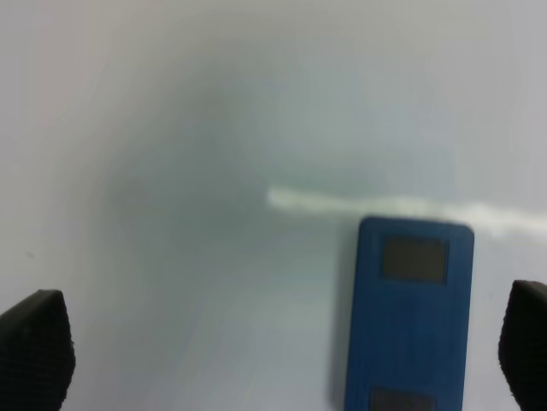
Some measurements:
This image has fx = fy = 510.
The camera's distance to the eraser @ (409, 318) comes out to 24.7 centimeters.
The camera's distance to the spot at (34, 230) comes out to 32.7 centimeters.
The camera's distance to the spot at (307, 144) comes out to 29.6 centimeters.
The camera's distance to the spot at (61, 121) comes out to 33.3 centimeters.
The camera's distance to the spot at (538, 105) comes out to 26.4 centimeters.
The camera's distance to the spot at (365, 84) comes out to 28.8 centimeters.
Relative to the camera, the spot at (411, 78) sits at a depth of 28.3 centimeters.
The spot at (56, 24) lies at roughly 34.2 centimeters from the camera.
